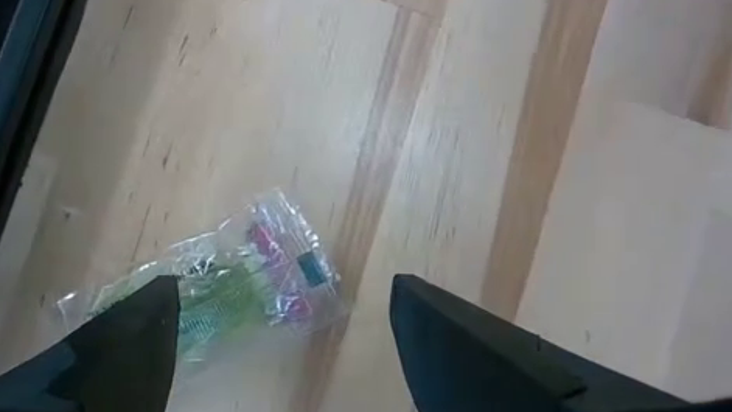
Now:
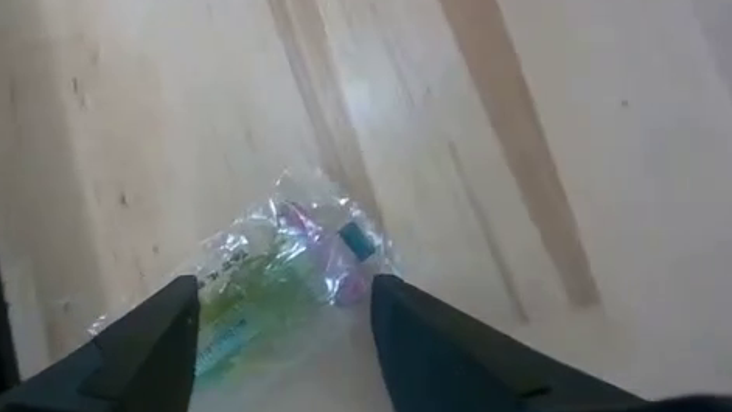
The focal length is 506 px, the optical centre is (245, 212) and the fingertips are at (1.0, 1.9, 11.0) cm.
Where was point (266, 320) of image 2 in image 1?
[222, 323]
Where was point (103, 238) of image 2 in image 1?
[130, 180]
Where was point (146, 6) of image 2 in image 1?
[281, 16]
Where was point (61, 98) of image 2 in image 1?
[166, 46]
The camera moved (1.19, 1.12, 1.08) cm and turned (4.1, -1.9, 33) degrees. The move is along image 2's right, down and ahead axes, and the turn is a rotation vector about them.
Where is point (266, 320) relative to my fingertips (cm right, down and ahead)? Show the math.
In image 1: (222, 323)
Lens distortion: small
Without the rotation = (222, 323) rotated by (-4.1, 1.9, -33) degrees = (313, 350)
Disparity in x = 313 - 266 = 47 px
Pixels from centre = 313 - 245 = 68 px
Depth = (focal length * move right - pixels from centre * move ahead) / disparity = (506 * 1.19 - 68 * 1.08) / 47 = (602.14 - 73.44) / 47 = 528.7 / 47 = 11.2 cm
Right of the camera = (x - centre x) * depth / focal length = (266 - 245) * 11.2 / 506 = 0.5 cm
Down from the camera = (y - centre y) * depth / focal length = (320 - 212) * 11.2 / 506 = 2.4 cm
From the fingertips = (right, down, depth) - fingertips = (0.5, 2.4, 11.2) - (1.0, 1.9, 11.0) = (-0.5, 0.5, 0.2) cm
Between the fingers? yes
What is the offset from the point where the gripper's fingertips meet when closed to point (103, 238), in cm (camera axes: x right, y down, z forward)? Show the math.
In image 1: (130, 180)
Lens distortion: small
Without the rotation = (130, 180) rotated by (-4.1, 1.9, -33) degrees = (158, 277)
Disparity in x = 158 - 103 = 55 px
Pixels from centre = 158 - 245 = -87 px
Depth = (focal length * move right - pixels from centre * move ahead) / disparity = (506 * 1.19 - (-87) * 1.08) / 55 = (602.14 - (-93.96)) / 55 = 696.1 / 55 = 12.7 cm
Right of the camera = (x - centre x) * depth / focal length = (103 - 245) * 12.7 / 506 = -3.6 cm
Down from the camera = (y - centre y) * depth / focal length = (238 - 212) * 12.7 / 506 = 0.7 cm
From the fingertips = (right, down, depth) - fingertips = (-3.6, 0.7, 12.7) - (1.0, 1.9, 11.0) = (-4.6, -1.2, 1.7) cm
Between the fingers? no
